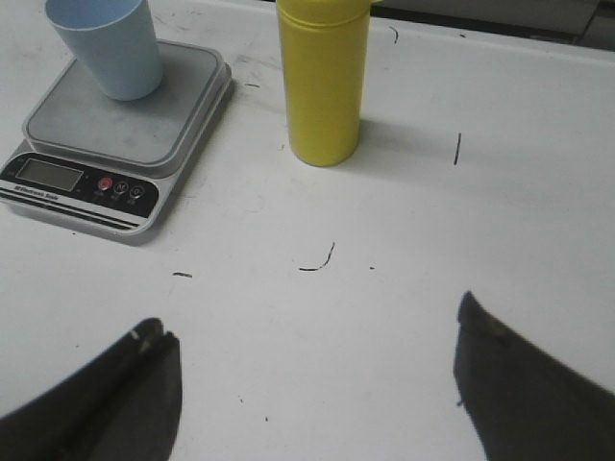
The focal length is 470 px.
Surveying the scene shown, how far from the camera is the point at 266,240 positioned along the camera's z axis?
38.8cm

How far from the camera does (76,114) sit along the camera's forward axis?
415 mm

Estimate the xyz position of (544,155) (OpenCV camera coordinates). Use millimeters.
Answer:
(214, -57, 425)

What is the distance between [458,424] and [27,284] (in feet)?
1.093

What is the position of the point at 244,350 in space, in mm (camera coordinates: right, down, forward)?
(-43, 94, 342)

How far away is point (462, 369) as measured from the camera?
109 mm

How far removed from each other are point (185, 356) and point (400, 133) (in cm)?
26.9

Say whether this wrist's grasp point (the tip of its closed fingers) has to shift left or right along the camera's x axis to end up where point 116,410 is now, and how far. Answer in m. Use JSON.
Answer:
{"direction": "left", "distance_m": 0.036}

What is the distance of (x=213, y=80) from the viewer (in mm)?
433

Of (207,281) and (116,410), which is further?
(207,281)

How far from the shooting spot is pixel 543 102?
1.499 feet

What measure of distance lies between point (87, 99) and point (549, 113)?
42.4cm

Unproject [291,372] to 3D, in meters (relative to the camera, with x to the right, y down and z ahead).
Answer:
(-0.009, 0.107, 0.332)

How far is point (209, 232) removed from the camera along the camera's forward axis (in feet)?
1.287

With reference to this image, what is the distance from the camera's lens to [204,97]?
0.422m

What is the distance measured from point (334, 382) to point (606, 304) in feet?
0.682

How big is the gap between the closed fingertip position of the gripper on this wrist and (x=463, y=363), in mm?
34

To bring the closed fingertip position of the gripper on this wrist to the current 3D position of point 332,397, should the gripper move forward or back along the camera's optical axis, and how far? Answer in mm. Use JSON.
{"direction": "forward", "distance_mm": 206}

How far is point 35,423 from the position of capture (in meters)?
0.071

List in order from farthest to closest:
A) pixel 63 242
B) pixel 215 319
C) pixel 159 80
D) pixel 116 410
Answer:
pixel 159 80 > pixel 63 242 > pixel 215 319 > pixel 116 410

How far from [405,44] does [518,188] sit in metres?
0.203

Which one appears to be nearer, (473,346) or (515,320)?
(473,346)

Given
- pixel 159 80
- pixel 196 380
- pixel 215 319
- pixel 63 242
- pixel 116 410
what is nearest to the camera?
pixel 116 410

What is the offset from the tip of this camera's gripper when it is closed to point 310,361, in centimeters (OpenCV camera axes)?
(0.1, 6.9, 21.9)

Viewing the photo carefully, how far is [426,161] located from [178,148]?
21.6cm

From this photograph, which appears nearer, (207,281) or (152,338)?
(152,338)

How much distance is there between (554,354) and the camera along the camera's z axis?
332 millimetres
